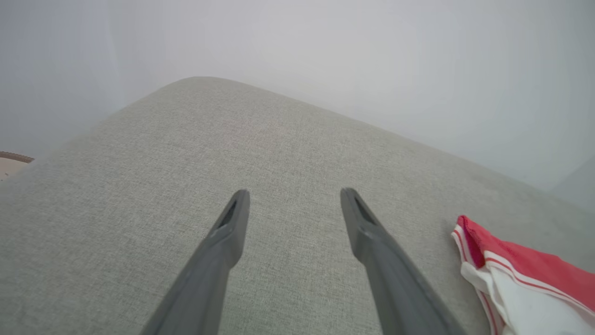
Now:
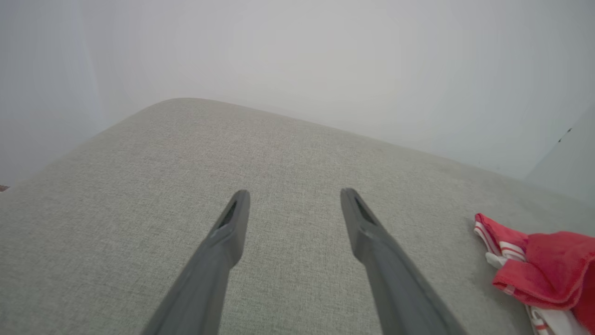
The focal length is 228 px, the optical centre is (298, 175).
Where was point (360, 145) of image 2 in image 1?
[390, 144]
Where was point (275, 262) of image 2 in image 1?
[306, 272]
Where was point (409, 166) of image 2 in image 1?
[441, 171]
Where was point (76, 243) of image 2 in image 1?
[97, 235]
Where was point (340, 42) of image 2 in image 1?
[377, 28]
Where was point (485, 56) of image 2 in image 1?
[531, 57]
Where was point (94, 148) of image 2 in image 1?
[115, 127]
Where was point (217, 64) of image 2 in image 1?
[242, 43]
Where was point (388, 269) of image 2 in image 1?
on the gripper
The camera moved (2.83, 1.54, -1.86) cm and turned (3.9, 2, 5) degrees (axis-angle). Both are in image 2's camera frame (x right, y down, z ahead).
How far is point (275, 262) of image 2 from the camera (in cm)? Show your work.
Same point in image 1: (306, 272)
Lens distortion: small
With the camera's turn undone = (306, 272) rotated by (-3.9, -2, -5) degrees = (308, 290)
Shift in x = 308 − 275 = 33 px
Pixels from centre = 308 − 298 = 10 px
Depth = (focal length × move right − pixels from centre × move ahead) ÷ shift = (228 × 2.83 − 10 × (-1.86)) ÷ 33 = (645.24 − (-18.6)) ÷ 33 = 663.84 ÷ 33 = 20.1 cm
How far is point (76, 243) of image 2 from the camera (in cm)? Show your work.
Same point in image 1: (97, 235)
Lens distortion: too large to triangulate
Estimated depth ≈ 18.2 cm
